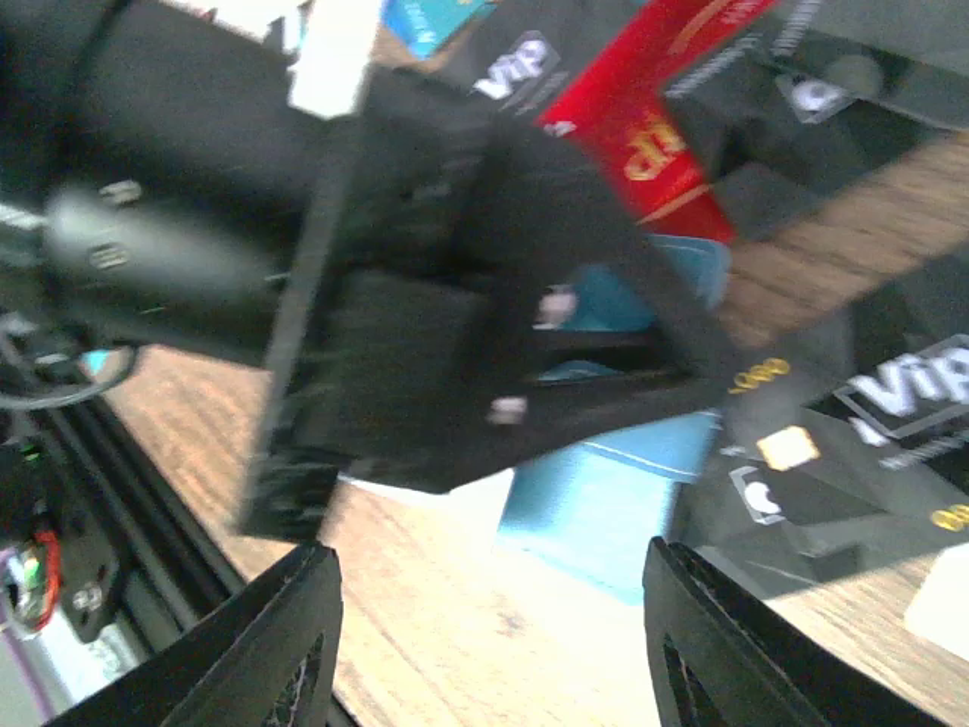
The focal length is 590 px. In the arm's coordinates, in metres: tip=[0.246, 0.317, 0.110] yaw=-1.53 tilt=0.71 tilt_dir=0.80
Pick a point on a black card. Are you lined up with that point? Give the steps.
Black card: at (836, 477)
Where the gripper would land, going straight down: (639, 501)
Offset right in the picture ≈ 0.048 m
Offset up in the picture ≈ 0.008 m
Picture right, in the arm's axes = (cos(yaw), sin(yaw)) = (cos(-1.53), sin(-1.53)) = (0.041, -0.999)
Picture up, in the arm's axes = (-sin(yaw), cos(yaw)) = (0.999, 0.041)
Move = offset right × picture right + offset up × picture up = 0.048 × (0.041, -0.999) + 0.008 × (0.999, 0.041) = (0.010, -0.048) m
New position = tip + move = (0.246, 0.317) + (0.010, -0.048) = (0.256, 0.269) m
Distance to move = √(0.010² + (-0.048)²) = 0.049 m
Lined up (within 0.02 m)? 0.049 ≥ 0.02, so no
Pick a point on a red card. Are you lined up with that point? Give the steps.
Red card: at (610, 109)
Where the gripper would land, going straight down: (639, 501)
Offset right in the picture ≈ -0.009 m
Offset up in the picture ≈ 0.117 m
Picture right, in the arm's axes = (cos(yaw), sin(yaw)) = (cos(-1.53), sin(-1.53)) = (0.041, -0.999)
Picture up, in the arm's axes = (-sin(yaw), cos(yaw)) = (0.999, 0.041)
Move = offset right × picture right + offset up × picture up = -0.009 × (0.041, -0.999) + 0.117 × (0.999, 0.041) = (0.117, 0.014) m
New position = tip + move = (0.246, 0.317) + (0.117, 0.014) = (0.363, 0.331) m
Distance to move = √(0.117² + 0.014²) = 0.118 m
Lined up (within 0.02 m)? 0.118 ≥ 0.02, so no
